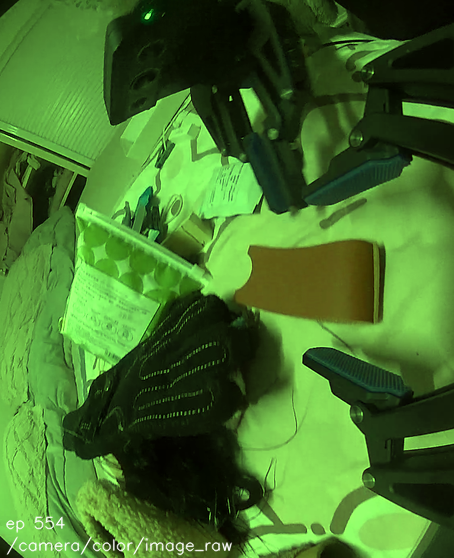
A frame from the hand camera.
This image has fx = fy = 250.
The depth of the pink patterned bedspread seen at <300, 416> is 13.4 centimeters.
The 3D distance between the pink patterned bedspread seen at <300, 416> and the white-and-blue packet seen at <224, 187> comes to 21.0 centimeters.
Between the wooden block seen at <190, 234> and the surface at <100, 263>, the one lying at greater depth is the wooden block seen at <190, 234>.
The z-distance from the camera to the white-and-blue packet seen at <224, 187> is 23.4 centimeters.
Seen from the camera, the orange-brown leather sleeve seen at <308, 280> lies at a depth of 13.5 centimeters.
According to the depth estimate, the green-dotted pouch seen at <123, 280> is 21.1 centimeters from the camera.
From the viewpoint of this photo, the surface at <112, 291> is 21.3 centimeters away.
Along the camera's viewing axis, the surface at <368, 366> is 8.0 centimeters out.
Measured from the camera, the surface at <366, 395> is 6.5 centimeters away.
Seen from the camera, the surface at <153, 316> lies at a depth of 22.9 centimeters.
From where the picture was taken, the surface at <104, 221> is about 20.9 centimeters away.
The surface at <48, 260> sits 83.8 centimeters from the camera.
